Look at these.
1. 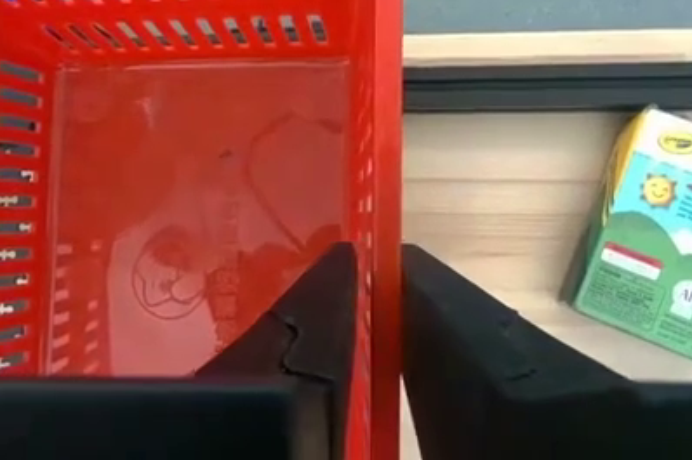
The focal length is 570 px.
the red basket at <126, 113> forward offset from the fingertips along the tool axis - 0.07m
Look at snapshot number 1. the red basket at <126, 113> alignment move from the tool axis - left: 0.07m, up: 0.01m
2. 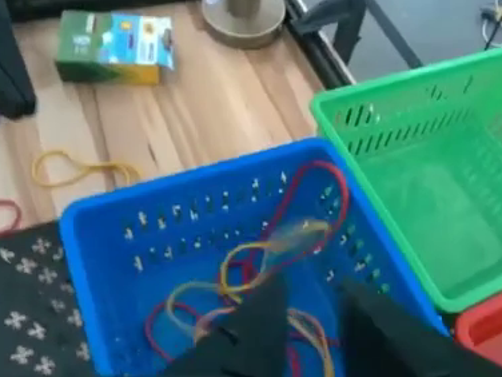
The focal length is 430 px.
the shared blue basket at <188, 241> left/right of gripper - left
